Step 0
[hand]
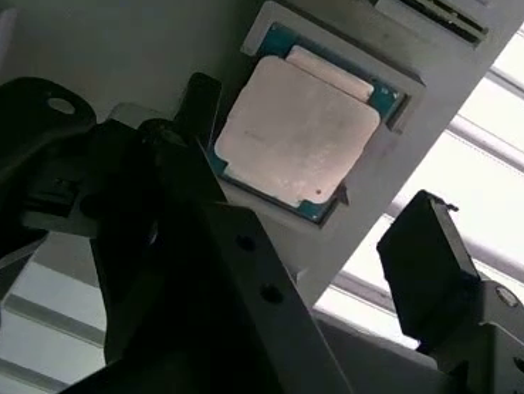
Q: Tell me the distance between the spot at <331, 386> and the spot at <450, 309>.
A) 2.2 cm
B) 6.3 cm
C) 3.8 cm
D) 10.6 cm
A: B
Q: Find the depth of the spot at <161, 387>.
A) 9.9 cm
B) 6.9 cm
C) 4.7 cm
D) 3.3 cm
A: B
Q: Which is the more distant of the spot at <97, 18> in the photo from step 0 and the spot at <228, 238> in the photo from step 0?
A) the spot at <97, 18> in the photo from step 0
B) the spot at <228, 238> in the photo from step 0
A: A
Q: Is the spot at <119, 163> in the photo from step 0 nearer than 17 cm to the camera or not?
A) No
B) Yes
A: B
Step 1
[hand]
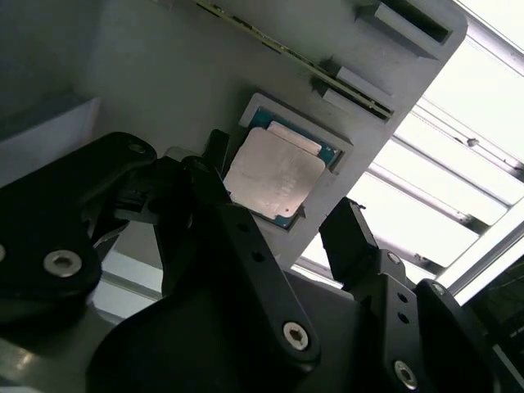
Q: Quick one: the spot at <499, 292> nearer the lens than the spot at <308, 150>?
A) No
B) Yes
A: A
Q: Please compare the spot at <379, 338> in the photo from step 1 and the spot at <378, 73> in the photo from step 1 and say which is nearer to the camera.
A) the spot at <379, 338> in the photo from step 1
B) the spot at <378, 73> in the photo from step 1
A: A
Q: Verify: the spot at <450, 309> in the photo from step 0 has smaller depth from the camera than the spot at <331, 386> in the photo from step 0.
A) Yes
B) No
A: B
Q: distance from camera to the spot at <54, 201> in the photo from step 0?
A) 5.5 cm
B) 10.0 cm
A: B
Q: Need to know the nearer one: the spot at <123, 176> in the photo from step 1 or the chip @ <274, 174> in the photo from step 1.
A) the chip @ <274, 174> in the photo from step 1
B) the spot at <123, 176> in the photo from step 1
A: B
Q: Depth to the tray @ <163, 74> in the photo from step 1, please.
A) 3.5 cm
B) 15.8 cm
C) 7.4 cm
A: B
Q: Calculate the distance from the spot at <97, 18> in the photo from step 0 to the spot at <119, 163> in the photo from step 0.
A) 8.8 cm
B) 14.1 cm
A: A
